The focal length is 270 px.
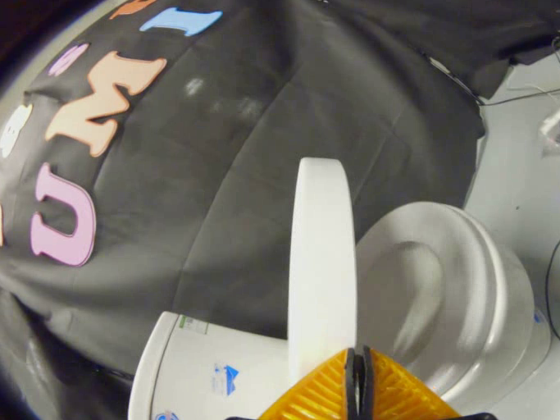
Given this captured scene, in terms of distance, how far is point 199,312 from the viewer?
674mm

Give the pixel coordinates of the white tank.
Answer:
[207,377]

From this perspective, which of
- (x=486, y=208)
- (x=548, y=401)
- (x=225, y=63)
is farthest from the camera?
(x=225, y=63)

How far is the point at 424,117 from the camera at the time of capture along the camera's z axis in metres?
0.682

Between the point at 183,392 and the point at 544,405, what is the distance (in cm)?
60.2

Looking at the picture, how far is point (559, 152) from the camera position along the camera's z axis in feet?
1.163

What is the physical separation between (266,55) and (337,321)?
80.1 cm

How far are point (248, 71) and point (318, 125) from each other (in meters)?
0.280

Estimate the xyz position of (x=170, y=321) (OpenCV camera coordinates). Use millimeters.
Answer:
(-233, 231, 458)

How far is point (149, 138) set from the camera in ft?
2.083

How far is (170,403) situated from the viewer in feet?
0.907

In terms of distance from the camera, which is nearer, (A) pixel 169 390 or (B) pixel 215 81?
(A) pixel 169 390

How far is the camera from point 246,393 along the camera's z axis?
33.0cm

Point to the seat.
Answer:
(453, 288)

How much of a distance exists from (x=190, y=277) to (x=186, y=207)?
8.03 inches

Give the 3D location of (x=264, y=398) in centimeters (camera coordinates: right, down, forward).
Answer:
(-5.1, 32.6, 32.4)

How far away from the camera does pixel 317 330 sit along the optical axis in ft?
0.429

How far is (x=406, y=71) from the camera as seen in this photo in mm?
688

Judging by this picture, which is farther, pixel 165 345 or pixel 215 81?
pixel 215 81
